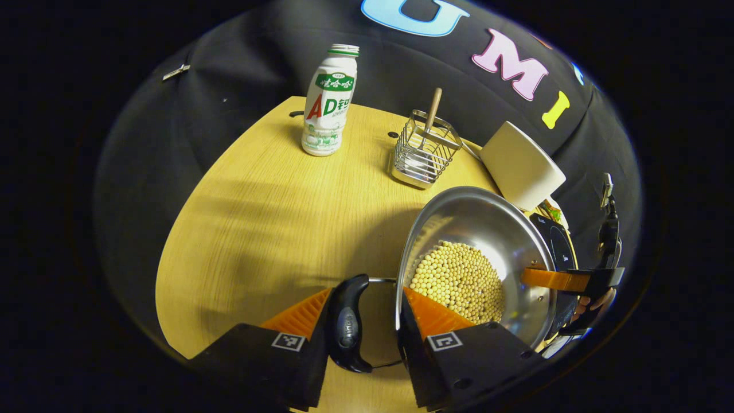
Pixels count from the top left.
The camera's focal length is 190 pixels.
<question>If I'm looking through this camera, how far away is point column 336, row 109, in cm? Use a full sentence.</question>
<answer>The camera sees point column 336, row 109 at a depth of 20 cm.</answer>
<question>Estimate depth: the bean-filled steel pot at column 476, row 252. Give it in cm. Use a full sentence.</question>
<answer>Relative to the camera, the bean-filled steel pot at column 476, row 252 sits at a depth of 22 cm.</answer>
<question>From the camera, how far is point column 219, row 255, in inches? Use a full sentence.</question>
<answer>The distance from the camera to point column 219, row 255 is 5 in.</answer>
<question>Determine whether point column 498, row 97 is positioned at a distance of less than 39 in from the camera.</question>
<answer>yes</answer>
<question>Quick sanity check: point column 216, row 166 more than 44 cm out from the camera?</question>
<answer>no</answer>
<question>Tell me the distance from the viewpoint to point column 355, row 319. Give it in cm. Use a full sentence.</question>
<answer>Point column 355, row 319 has a depth from the camera of 9 cm.</answer>
